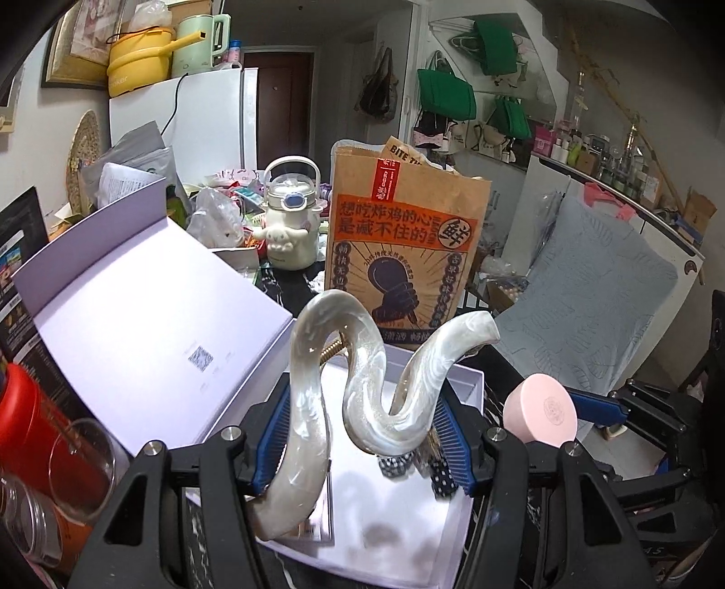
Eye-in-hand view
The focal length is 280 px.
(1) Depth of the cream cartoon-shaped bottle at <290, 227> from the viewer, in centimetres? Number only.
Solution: 42.3
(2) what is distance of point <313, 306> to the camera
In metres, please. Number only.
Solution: 0.093
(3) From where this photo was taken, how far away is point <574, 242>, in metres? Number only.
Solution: 0.623
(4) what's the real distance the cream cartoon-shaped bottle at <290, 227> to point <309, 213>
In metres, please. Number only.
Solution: 0.039
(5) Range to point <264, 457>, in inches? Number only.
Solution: 2.7
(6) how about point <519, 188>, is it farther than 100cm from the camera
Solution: yes
